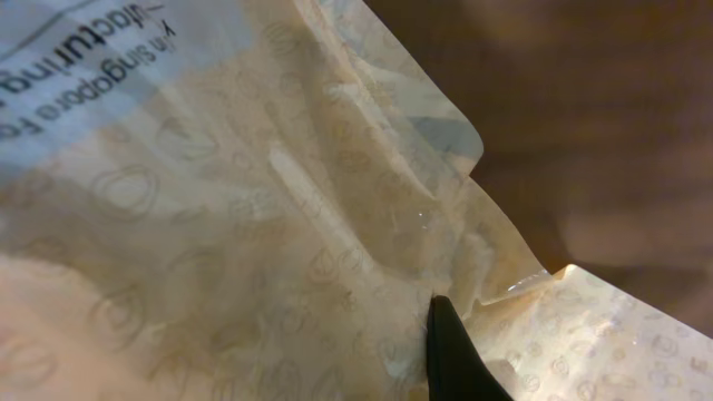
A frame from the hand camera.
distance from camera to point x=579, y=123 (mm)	107
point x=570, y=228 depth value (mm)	112
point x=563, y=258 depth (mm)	114
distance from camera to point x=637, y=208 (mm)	110
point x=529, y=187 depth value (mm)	111
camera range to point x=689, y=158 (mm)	106
